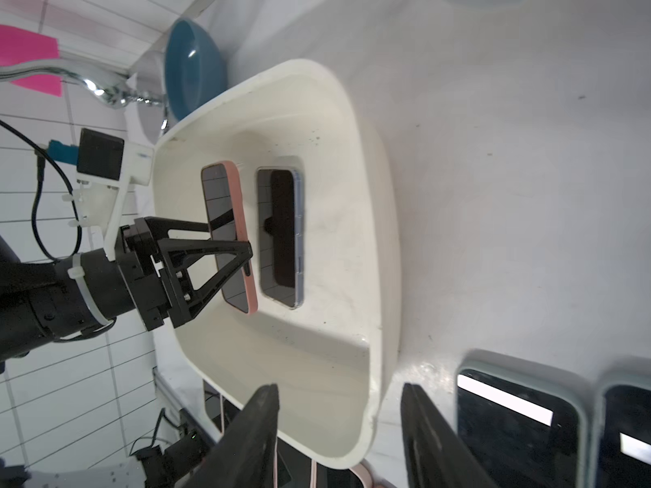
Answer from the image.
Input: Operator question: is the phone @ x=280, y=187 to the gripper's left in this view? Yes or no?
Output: Yes.
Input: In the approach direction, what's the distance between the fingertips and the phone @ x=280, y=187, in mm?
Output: 232 millimetres.
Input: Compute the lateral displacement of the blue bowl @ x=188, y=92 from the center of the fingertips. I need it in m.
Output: 0.222 metres to the left.
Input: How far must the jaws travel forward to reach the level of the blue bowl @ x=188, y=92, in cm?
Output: 37.9 centimetres.
